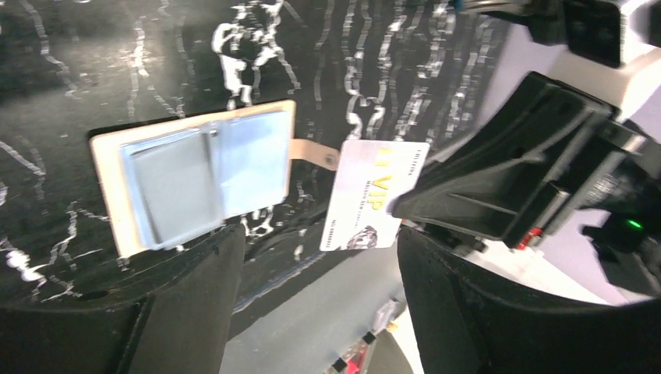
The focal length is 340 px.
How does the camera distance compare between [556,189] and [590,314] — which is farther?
[556,189]

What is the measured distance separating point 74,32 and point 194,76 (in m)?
0.07

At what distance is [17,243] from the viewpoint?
205 mm

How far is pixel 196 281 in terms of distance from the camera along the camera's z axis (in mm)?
96

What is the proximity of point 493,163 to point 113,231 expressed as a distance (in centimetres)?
26.4

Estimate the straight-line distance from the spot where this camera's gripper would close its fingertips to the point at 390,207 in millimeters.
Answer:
82

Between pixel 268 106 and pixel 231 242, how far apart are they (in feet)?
0.58

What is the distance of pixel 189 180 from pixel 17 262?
0.12 meters

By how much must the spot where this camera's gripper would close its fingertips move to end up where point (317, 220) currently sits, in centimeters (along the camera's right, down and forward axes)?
(-0.6, 2.1, 28.7)

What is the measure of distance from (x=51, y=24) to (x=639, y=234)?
400mm

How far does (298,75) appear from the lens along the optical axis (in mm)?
295

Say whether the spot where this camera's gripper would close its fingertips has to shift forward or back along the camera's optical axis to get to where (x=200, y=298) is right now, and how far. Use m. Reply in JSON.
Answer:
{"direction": "back", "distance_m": 0.051}

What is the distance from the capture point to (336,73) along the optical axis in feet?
1.06

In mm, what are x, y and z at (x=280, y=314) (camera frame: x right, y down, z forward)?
(-64, 180, 487)

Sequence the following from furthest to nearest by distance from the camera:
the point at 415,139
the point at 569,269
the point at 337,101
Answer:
the point at 569,269
the point at 415,139
the point at 337,101

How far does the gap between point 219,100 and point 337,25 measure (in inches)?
5.00

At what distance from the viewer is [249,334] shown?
0.45 meters

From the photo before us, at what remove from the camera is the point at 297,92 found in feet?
0.99

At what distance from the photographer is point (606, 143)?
7.30 inches

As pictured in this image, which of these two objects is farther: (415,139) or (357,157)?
(415,139)

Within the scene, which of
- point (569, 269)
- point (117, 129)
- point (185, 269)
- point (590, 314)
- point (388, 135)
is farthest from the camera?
point (569, 269)

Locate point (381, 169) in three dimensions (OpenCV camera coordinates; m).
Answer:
(0.033, -0.012, 0.197)

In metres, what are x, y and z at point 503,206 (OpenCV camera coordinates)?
(0.116, 0.010, 0.216)

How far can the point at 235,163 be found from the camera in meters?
0.28

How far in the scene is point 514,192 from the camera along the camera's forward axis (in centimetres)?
21.6

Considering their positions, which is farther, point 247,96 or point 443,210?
point 247,96

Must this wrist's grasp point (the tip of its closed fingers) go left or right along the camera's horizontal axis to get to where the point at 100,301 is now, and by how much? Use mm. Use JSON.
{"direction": "left", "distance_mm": 41}
